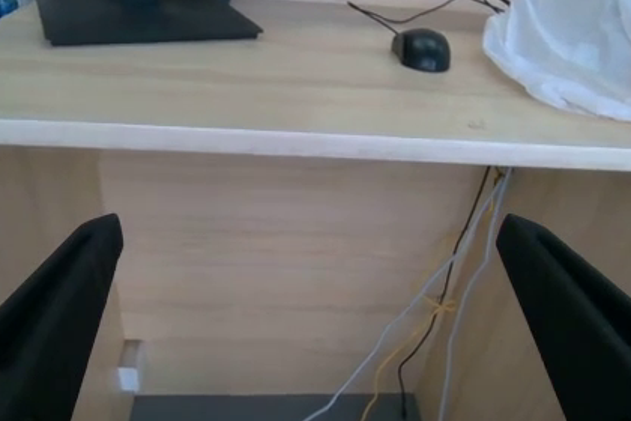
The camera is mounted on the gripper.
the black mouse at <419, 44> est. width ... 5.8 cm
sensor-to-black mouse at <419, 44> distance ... 49.7 cm
